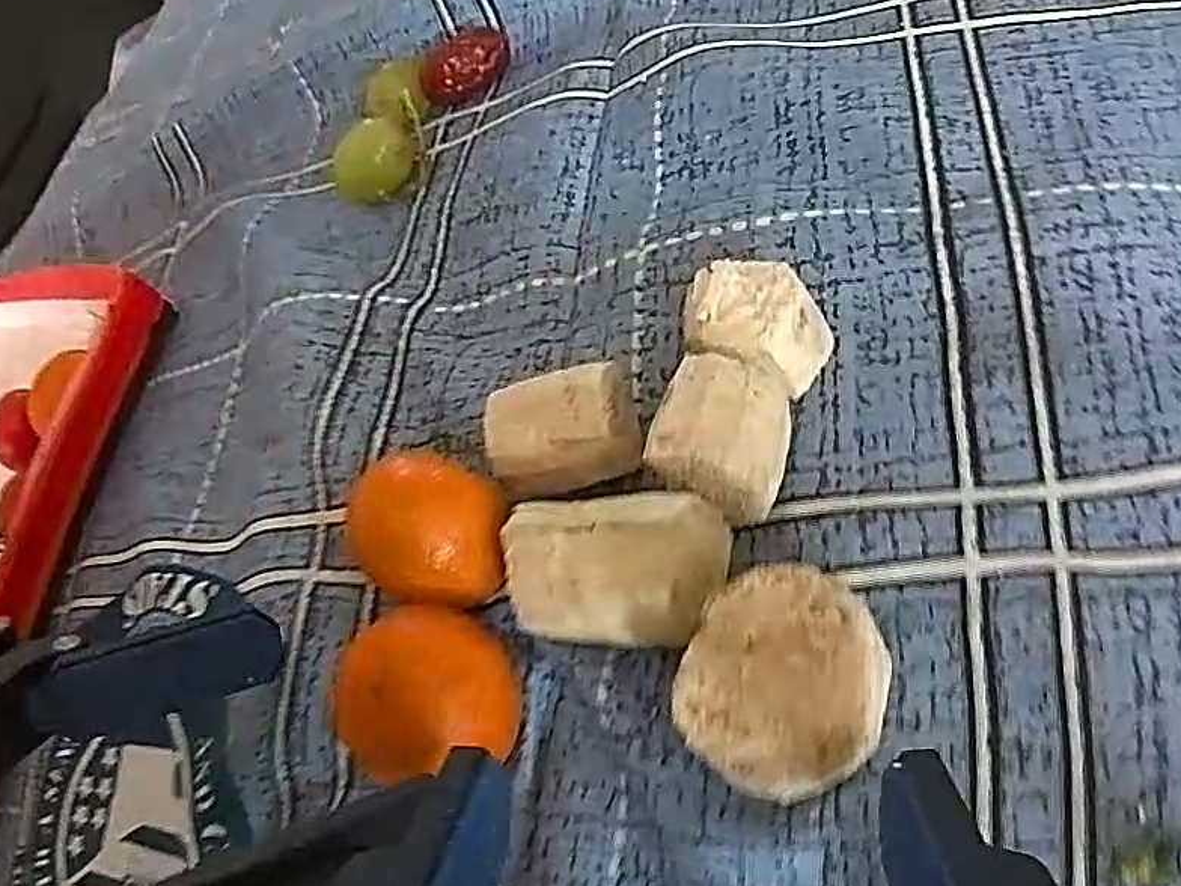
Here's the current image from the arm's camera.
### Any idea how far the pale round chunk near (785,666) is from the small red fruit near (458,68)?
[A] 234 mm
[B] 146 mm
[C] 595 mm
[D] 373 mm
A

### Let's figure out how wide the pale round chunk near (785,666) is.
[A] 17 mm
[B] 32 mm
B

### Depth-wise, the red cherry tomato near (6,428) or the orange fruit near (425,680): which comes first?
[A] the orange fruit
[B] the red cherry tomato
A

